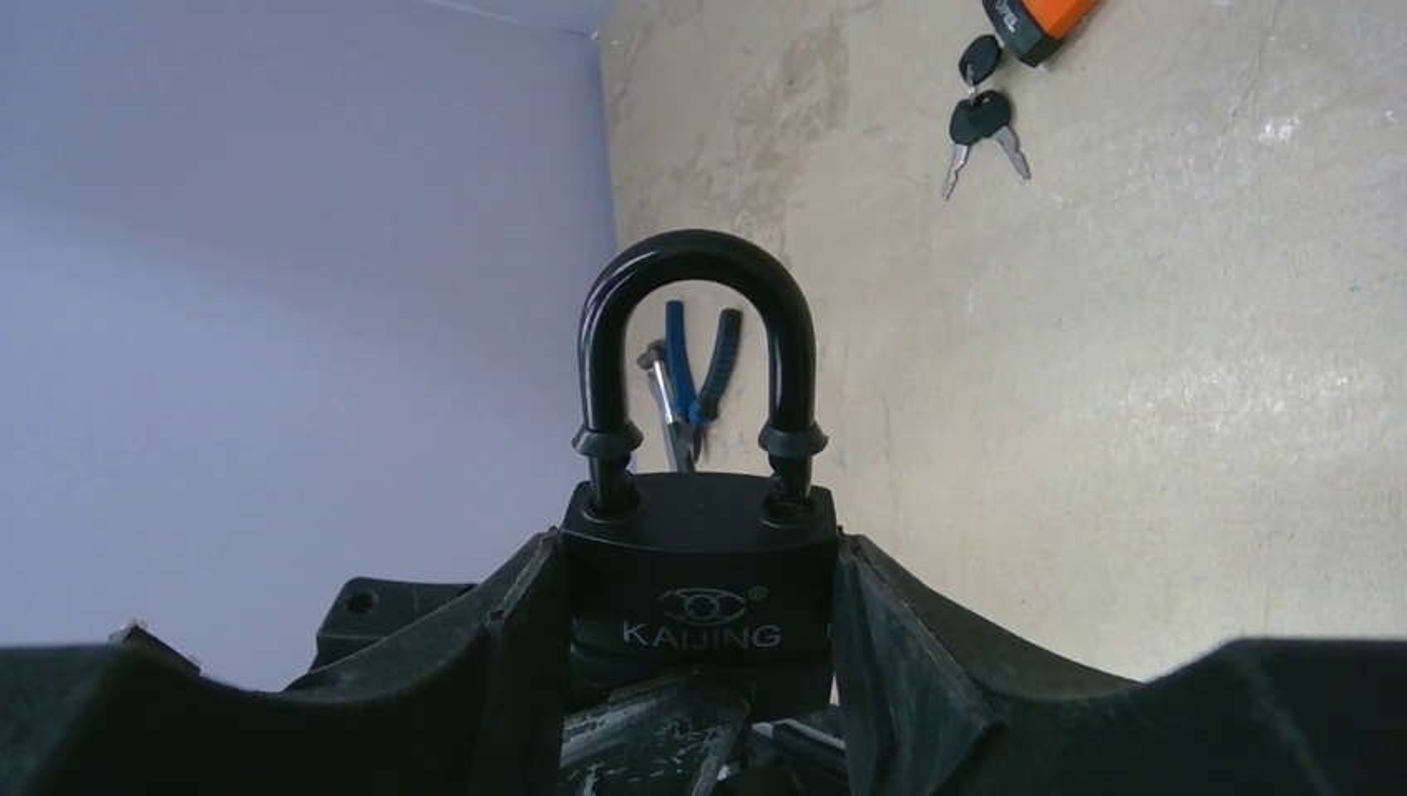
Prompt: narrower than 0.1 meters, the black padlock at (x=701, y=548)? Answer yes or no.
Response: yes

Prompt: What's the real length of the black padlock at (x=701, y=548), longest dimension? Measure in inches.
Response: 3.2 inches or so.

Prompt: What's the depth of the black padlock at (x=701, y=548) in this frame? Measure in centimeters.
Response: 13.0 centimeters or so.

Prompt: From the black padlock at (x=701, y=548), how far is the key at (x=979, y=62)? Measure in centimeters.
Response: Looks like 34.9 centimeters.

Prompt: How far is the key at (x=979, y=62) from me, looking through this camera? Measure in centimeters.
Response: The key at (x=979, y=62) sits about 37.5 centimeters away.

